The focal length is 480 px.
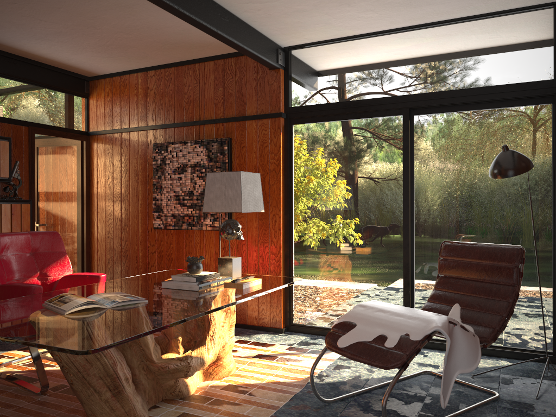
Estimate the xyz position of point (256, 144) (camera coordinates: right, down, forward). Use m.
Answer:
(-0.20, -0.59, 4.42)

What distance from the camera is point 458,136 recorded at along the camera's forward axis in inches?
148

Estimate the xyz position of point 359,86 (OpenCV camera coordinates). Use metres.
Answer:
(0.69, -1.03, 4.07)

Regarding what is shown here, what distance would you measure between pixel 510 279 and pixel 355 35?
2.33 meters

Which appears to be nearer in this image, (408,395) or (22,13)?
(408,395)

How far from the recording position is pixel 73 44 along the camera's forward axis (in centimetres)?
426

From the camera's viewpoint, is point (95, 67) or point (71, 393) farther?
point (95, 67)

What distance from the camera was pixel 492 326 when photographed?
9.28ft

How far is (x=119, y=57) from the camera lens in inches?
183

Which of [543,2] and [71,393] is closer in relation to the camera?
[71,393]

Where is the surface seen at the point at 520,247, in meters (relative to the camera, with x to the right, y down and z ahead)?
(1.51, 0.24, 2.99)

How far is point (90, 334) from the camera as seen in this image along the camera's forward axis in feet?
6.12

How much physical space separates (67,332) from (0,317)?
49 centimetres

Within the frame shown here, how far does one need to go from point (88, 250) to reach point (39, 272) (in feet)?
6.12

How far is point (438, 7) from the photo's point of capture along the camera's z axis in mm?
3516

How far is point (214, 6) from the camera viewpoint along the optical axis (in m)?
3.37

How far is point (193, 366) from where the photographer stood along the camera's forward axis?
9.09ft

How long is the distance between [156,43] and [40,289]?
7.80ft

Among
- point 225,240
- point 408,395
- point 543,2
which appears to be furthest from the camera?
point 225,240

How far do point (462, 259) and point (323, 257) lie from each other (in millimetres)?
1306

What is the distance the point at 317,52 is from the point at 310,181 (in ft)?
3.72

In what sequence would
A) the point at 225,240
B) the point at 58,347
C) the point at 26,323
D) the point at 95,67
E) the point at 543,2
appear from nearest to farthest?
the point at 58,347 → the point at 26,323 → the point at 543,2 → the point at 225,240 → the point at 95,67

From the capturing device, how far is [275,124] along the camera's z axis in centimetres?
433
